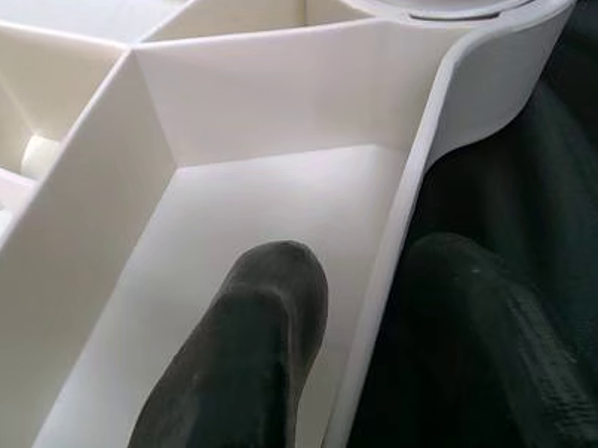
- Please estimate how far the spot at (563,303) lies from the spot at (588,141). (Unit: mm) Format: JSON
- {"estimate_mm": 41}
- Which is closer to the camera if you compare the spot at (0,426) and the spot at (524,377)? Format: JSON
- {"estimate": "spot at (524,377)"}
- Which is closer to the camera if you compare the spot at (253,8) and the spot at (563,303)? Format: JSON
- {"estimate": "spot at (563,303)"}
